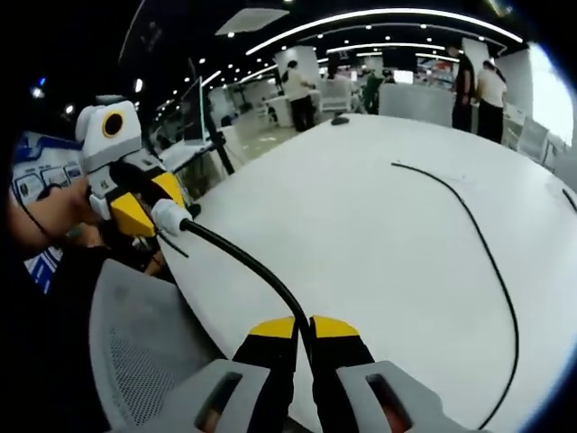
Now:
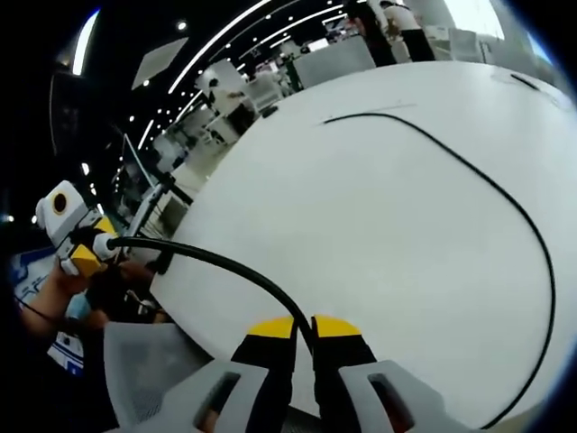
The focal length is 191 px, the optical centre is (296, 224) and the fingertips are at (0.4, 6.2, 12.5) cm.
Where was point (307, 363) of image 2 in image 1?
[306, 363]
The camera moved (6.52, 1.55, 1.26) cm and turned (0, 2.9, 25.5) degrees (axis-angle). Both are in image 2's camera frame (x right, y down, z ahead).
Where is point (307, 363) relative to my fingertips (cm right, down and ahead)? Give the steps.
In image 1: (306, 363)
Lens distortion: too large to triangulate
Depth by eye ≈ 16.0 cm
Right of the camera ≈ 1.1 cm
Down from the camera ≈ 14.4 cm
From the fingertips = (right, down, depth) - fingertips = (1.1, 14.4, 16.0) - (0.4, 6.2, 12.5) = (0.7, 8.2, 3.5) cm
Is that point where the fingertips would close? no
